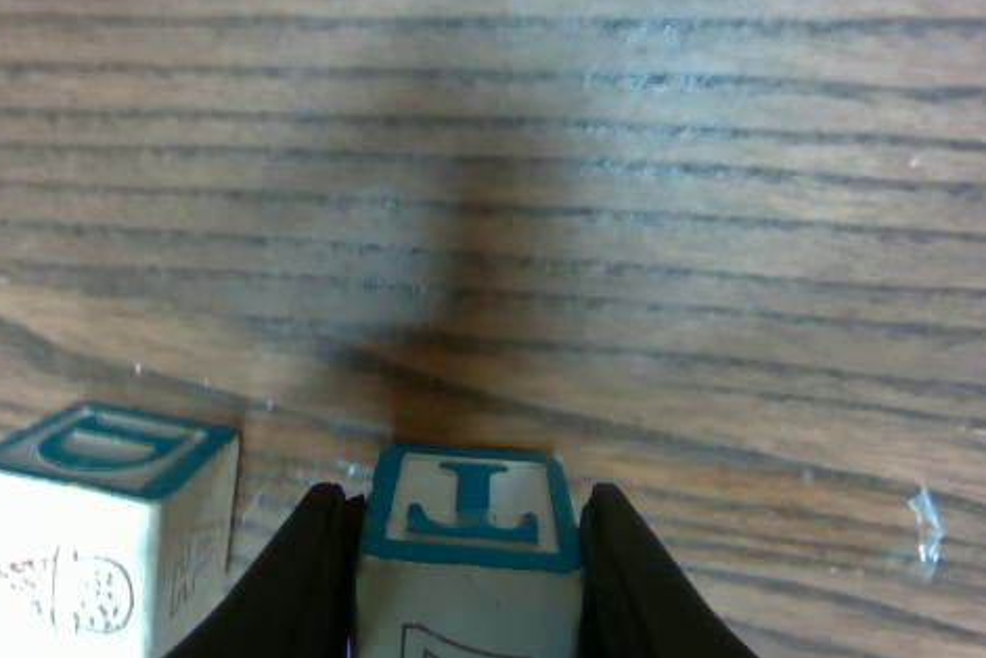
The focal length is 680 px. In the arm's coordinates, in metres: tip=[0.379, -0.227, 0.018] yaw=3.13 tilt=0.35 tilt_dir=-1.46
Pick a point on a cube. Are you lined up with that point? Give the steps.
Cube: pixel (472, 550)
Where the gripper would land: (441, 527)
Gap right in the picture ≈ 0.004 m
Gap up in the picture ≈ 0.005 m (as if seen from straight overhead; perspective puts the point's pixel below the landing spot)
Picture right, in the arm's axes = (cos(yaw), sin(yaw)) = (cos(3.13), sin(3.13)) = (-1.000, 0.012)
Picture up, in the arm's axes = (-sin(yaw), cos(yaw)) = (-0.012, -1.000)
Move = gap right × picture right + gap up × picture up = 0.004 × (-1.000, 0.012) + 0.005 × (-0.012, -1.000) = (-0.004, -0.005) m
Goal = tip + move = (0.379, -0.227) + (-0.004, -0.005) = (0.375, -0.232) m
Distance to move = √((-0.004)² + (-0.005)²) = 0.006 m
Lined up (within 0.02 m)? 0.006 < 0.02, so yes
